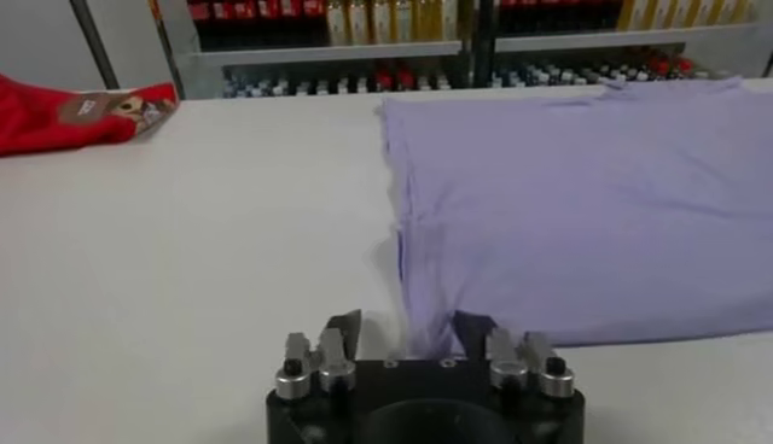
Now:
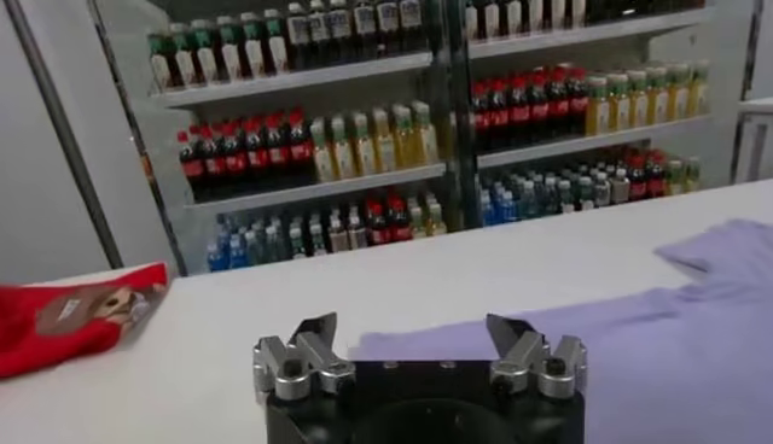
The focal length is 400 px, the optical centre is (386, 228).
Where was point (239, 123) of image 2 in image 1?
out of view
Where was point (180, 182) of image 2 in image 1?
[187, 28]
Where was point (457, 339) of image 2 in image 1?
[433, 162]
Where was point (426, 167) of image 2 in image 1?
[442, 42]
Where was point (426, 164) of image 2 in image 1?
[443, 40]
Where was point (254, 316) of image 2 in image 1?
[256, 132]
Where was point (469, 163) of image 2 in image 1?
[486, 45]
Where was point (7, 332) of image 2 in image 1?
[33, 117]
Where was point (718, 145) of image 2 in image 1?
[753, 59]
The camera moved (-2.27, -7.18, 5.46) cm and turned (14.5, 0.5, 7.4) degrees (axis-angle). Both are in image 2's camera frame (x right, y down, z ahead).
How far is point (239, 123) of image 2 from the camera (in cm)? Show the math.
In image 1: out of view, so can't triangulate
Estimated depth ~ 136.6 cm
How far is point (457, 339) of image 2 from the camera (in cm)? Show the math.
In image 1: (433, 162)
Lens distortion: small
Without the rotation = (433, 162) rotated by (-14.5, -0.5, -7.4) degrees = (427, 258)
Disparity in y = 258 - 339 = -81 px
Pixels from centre = 258 - 228 = 30 px
Depth = (focal length * move down - pixels from centre * move ahead) / disparity = (400 * (-7.18) - 30 * 5.46) / (-81) = (-2872 - 163.8) / (-81) = -3035.8 / (-81) = 37.5 cm
